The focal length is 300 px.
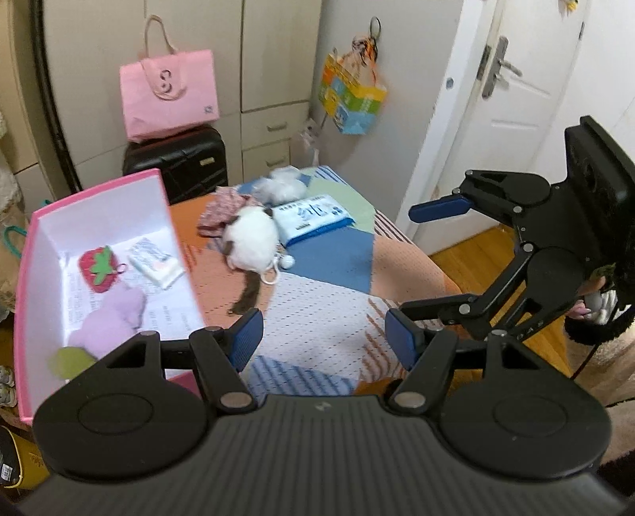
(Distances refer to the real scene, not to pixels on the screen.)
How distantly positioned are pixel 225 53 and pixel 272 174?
75.4cm

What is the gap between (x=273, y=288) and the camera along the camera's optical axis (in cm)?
38.0

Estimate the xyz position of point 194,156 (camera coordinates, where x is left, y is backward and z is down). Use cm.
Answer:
(40.9, -86.8, -28.5)

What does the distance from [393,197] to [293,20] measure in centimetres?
82.1

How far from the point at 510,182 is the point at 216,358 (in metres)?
0.24

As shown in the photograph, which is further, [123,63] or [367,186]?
[367,186]

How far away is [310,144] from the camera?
4.276 ft

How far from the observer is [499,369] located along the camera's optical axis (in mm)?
67

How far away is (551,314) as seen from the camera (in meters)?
0.13

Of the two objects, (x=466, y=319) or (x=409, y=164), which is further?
(x=409, y=164)

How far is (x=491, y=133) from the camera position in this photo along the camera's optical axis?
0.92 m

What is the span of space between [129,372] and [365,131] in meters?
1.07

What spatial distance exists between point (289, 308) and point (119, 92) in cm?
94.5

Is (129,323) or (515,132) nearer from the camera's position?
(129,323)

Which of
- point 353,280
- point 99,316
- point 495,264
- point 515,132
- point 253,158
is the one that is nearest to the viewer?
point 99,316

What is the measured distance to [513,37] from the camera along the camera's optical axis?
610mm

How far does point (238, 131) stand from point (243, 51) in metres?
0.36

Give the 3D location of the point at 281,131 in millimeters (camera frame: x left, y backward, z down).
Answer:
(185, -1306, -526)

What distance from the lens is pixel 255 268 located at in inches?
14.54

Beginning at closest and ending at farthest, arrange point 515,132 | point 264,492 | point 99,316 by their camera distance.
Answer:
point 264,492
point 99,316
point 515,132

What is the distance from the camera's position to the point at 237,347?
0.363ft

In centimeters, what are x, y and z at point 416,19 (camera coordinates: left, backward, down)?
(-28.7, -66.6, -67.9)

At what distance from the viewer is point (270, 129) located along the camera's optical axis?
4.131ft
